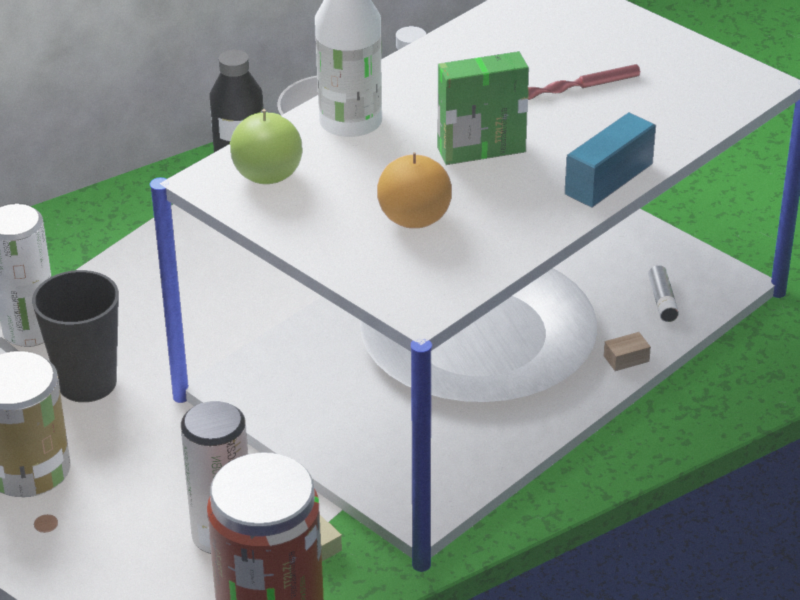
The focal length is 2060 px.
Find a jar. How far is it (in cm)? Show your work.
Location: (265, 530)
Edges: (209, 530), (319, 525)
Apparent span = √((319 - 209)² + (530 - 525)²) = 110 px
Real span ≈ 8.5 cm
Distance from the camera = focal length × real span / apparent span = 2060 × 8.5 / 110 = 159.2 cm
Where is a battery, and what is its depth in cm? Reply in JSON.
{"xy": [663, 293], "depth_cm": 195.5}
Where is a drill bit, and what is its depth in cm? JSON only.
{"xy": [588, 80], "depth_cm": 184.2}
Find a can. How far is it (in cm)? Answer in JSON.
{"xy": [21, 272], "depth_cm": 188.9}
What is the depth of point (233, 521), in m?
1.567
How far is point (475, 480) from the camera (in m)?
1.786
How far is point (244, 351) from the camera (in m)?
1.922
